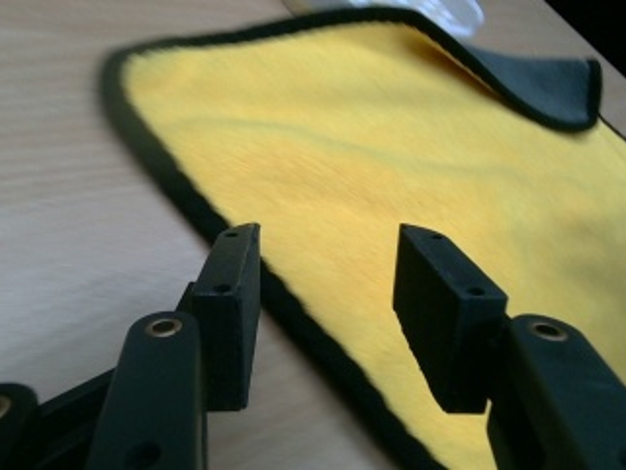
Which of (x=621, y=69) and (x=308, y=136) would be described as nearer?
(x=308, y=136)

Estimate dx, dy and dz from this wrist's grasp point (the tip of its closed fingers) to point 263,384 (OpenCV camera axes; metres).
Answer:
(-0.018, 0.037, 0.012)

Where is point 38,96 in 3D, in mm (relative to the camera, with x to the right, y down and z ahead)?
(-95, -48, 140)

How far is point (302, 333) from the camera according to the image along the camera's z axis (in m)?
0.140

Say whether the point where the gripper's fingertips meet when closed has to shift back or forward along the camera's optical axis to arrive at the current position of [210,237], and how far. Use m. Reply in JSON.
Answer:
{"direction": "forward", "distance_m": 0.029}

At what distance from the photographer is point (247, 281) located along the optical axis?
8.2 cm

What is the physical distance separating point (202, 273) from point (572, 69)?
0.388 metres

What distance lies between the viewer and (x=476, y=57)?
29.2 centimetres

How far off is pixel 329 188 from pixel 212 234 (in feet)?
0.190

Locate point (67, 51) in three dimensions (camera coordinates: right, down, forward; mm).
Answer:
(-94, -70, 157)

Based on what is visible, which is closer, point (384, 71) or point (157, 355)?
point (157, 355)

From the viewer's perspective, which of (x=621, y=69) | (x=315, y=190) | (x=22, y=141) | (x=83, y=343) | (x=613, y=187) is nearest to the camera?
(x=83, y=343)

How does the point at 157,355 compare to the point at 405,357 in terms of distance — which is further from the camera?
the point at 405,357

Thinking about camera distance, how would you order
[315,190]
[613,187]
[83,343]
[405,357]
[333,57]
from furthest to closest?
1. [613,187]
2. [333,57]
3. [315,190]
4. [405,357]
5. [83,343]

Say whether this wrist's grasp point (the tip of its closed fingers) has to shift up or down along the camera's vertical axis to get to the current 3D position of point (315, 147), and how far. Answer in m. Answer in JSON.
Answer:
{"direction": "up", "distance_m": 0.046}

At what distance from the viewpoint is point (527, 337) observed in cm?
6.6

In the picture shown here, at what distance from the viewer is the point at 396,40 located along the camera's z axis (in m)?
0.270

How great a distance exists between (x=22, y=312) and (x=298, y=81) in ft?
0.526

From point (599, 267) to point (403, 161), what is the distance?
12.7 centimetres

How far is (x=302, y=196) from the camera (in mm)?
171

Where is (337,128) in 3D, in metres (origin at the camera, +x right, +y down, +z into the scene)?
(0.012, -0.052, 0.207)

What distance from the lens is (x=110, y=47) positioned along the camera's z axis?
16.8 centimetres

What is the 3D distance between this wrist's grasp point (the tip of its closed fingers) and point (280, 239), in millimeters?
46

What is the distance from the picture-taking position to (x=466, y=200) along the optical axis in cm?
22.1

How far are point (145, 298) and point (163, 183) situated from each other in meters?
0.044

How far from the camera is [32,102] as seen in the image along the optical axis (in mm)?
138

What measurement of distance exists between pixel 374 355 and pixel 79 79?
0.147 metres
